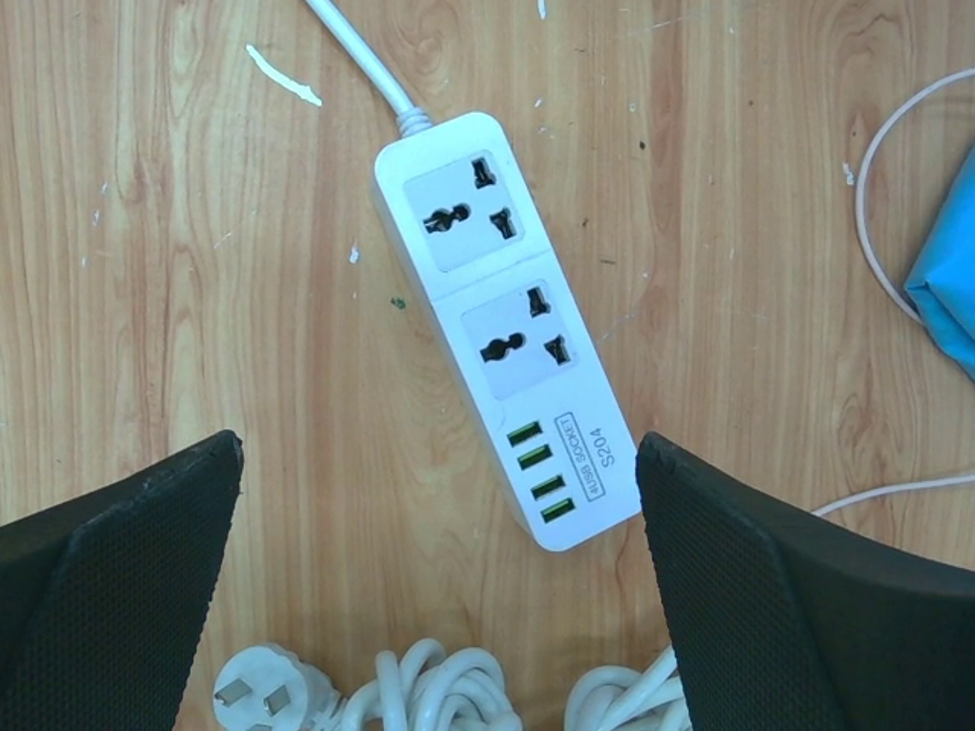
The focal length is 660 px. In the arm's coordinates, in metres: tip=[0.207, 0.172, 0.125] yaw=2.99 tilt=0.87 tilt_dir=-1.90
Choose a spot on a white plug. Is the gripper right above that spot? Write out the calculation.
White plug: at (453, 198)
Spot straight below the gripper: (390, 406)
Gap right in the picture ≈ 0.019 m
Gap up in the picture ≈ 0.075 m
Picture right, in the arm's axes = (cos(yaw), sin(yaw)) = (cos(2.99), sin(2.99)) = (-0.989, 0.151)
Picture up, in the arm's axes = (-sin(yaw), cos(yaw)) = (-0.151, -0.989)
Move = gap right × picture right + gap up × picture up = 0.019 × (-0.989, 0.151) + 0.075 × (-0.151, -0.989) = (-0.030, -0.071) m
Goal = tip + move = (0.207, 0.172) + (-0.030, -0.071) = (0.177, 0.101) m
Distance to move = √((-0.030)² + (-0.071)²) = 0.077 m
Lined up (within 0.02 m)? 0.077 ≥ 0.02, so no
